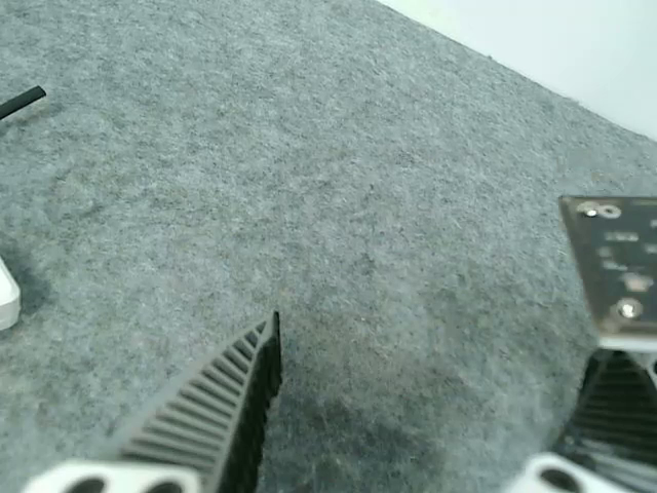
> need distance point [585, 38] to point [88, 105]
[a] 602 millimeters
[b] 385 millimeters
[c] 942 millimeters
[d] 1472 millimeters
b
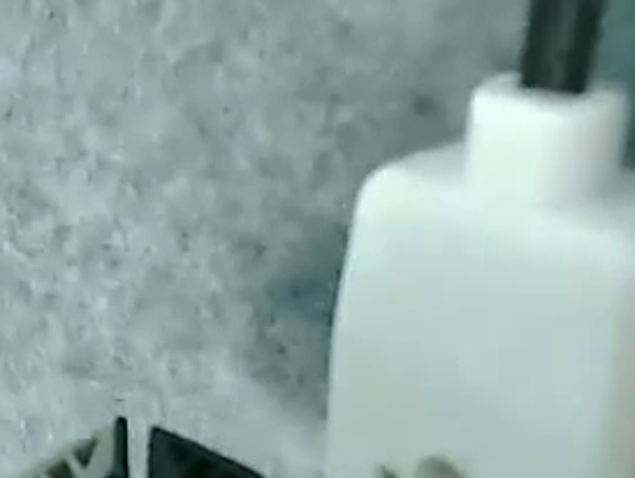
> need distance point [295, 131] to point [476, 309]
[a] 43 millimeters
[b] 21 millimeters
a
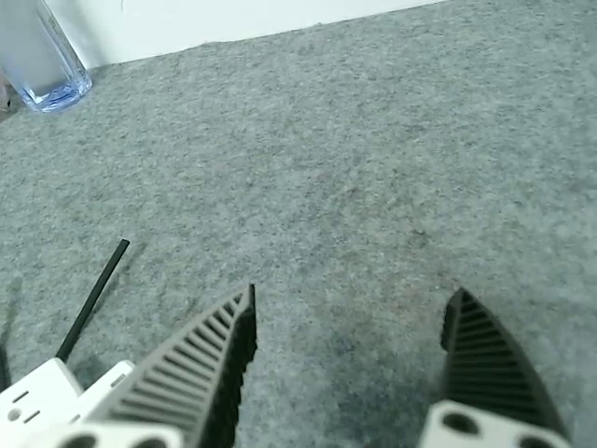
> need distance point [196, 396] to point [109, 105]
[a] 206 millimeters
[b] 603 millimeters
[c] 352 millimeters
[d] 1031 millimeters
c
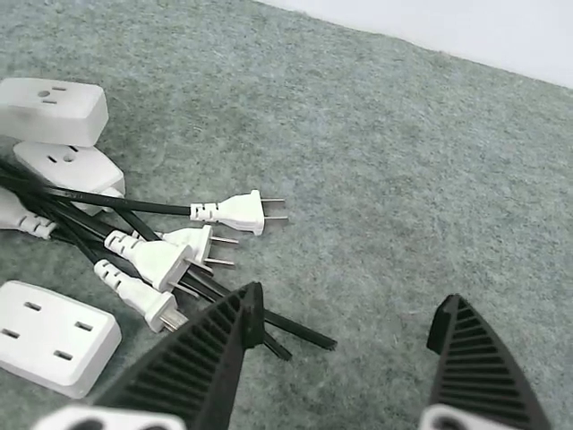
> need distance point [182, 318] to point [387, 242]
[a] 116 millimeters
[b] 232 millimeters
a
